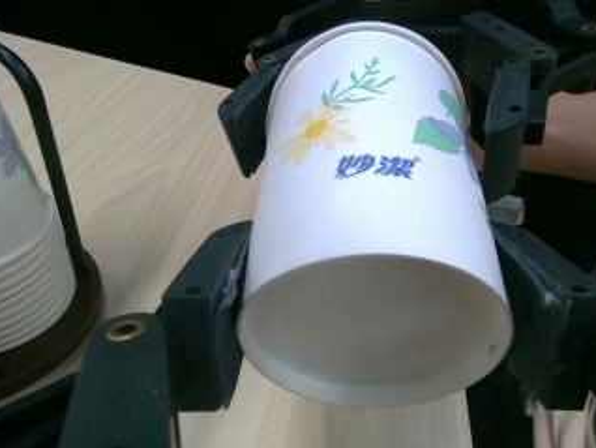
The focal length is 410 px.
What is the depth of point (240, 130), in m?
0.131
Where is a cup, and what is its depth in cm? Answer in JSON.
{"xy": [372, 244], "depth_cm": 6.5}
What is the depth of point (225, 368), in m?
0.074
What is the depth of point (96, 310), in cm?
21.6
